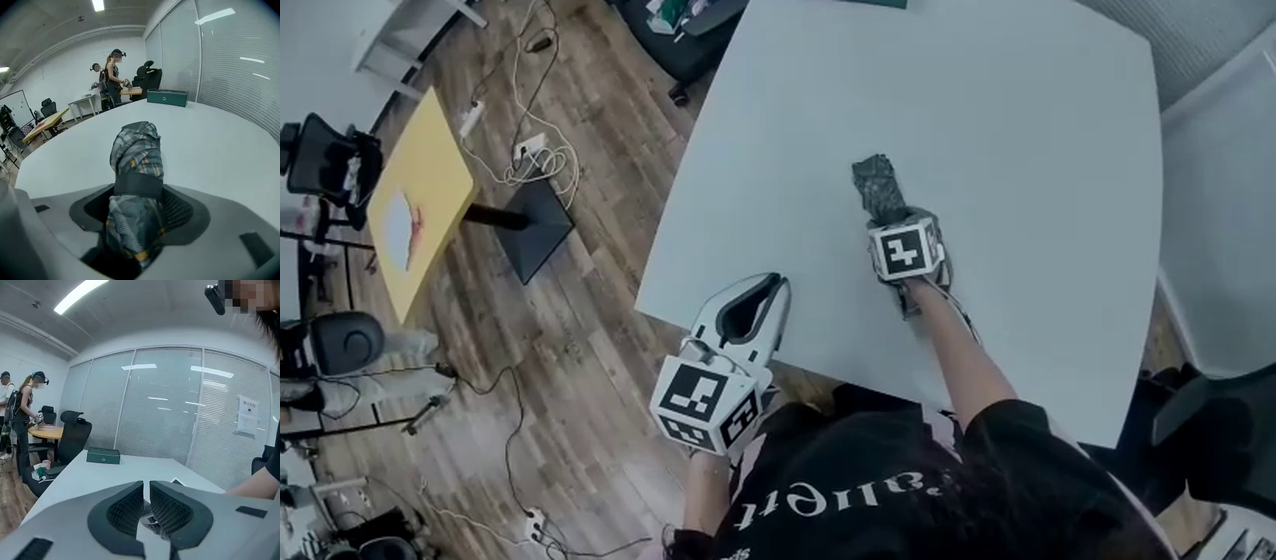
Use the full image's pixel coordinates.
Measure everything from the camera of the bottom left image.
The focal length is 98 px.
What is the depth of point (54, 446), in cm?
135.2
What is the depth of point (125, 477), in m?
0.547
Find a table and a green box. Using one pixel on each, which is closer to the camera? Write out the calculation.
Table: at (92, 479), depth ~ 44.8 cm
Green box: at (103, 456), depth ~ 65.7 cm
Depths: 44.8 < 65.7
Closer to the camera: table
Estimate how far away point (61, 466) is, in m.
0.617
